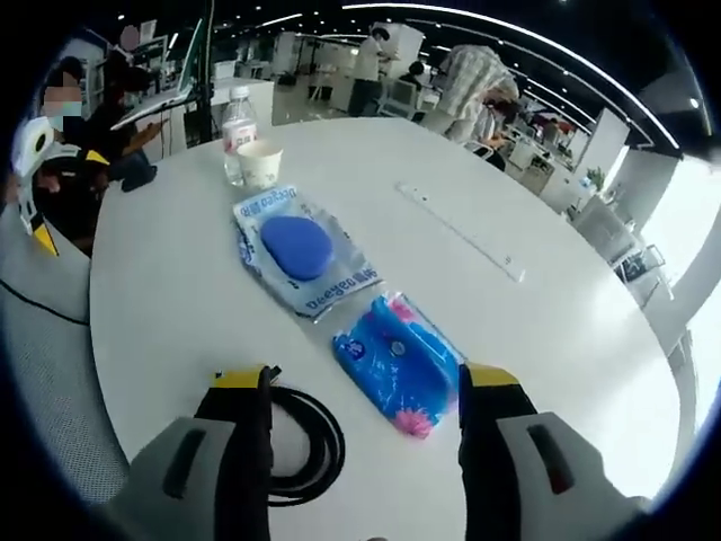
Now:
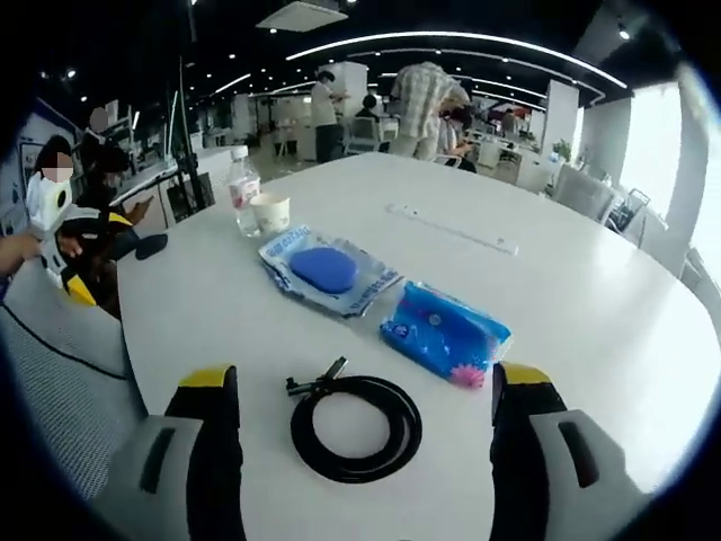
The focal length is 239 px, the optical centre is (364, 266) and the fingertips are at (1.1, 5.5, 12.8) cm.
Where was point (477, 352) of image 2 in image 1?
[434, 400]
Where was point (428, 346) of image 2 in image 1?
[380, 377]
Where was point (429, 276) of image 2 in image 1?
[414, 288]
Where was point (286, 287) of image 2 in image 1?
[248, 259]
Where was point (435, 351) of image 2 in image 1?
[385, 384]
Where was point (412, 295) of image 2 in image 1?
[379, 314]
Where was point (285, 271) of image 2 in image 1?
[254, 237]
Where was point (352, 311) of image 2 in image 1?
[306, 311]
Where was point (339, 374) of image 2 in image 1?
[271, 384]
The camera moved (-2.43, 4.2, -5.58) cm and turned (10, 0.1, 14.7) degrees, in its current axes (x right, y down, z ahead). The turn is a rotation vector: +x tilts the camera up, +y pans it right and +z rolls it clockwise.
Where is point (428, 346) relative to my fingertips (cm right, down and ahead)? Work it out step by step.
In image 1: (380, 377)
Lens distortion: small
Corrected for the turn = (380, 377) rotated by (-10, -0.1, -14.7) degrees = (417, 423)
Disparity in y = 423 - 346 = 77 px
Pixels from centre = 423 - 266 = 157 px
Depth = (focal length * move down - pixels from centre * move ahead) / disparity = (239 * 4.2 - 157 * (-5.58)) / 77 = (1003.8 - (-876.06)) / 77 = 1879.86 / 77 = 24.4 cm
Right of the camera ≈ 7.0 cm
Down from the camera ≈ 8.7 cm
From the fingertips = (right, down, depth) - fingertips = (7.0, 8.7, 24.4) - (1.1, 5.5, 12.8) = (5.9, 3.2, 11.6) cm
Would closing now pinch that exact spot? no
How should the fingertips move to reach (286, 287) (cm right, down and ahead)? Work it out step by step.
In image 1: (248, 259)
Lens distortion: small
Corrected for the turn = (248, 259) rotated by (-10, -0.1, -14.7) degrees = (252, 331)
Disparity in y = 331 - 287 = 44 px
Pixels from centre = 331 - 266 = 65 px
Depth = (focal length * move down - pixels from centre * move ahead) / disparity = (239 * 4.2 - 65 * (-5.58)) / 44 = (1003.8 - (-362.7)) / 44 = 1366.5 / 44 = 31.1 cm
Right of the camera ≈ -10.5 cm
Down from the camera ≈ 2.9 cm
From the fingertips = (right, down, depth) - fingertips = (-10.5, 2.9, 31.1) - (1.1, 5.5, 12.8) = (-11.6, -2.6, 18.3) cm
Would closing now pinch that exact spot? no
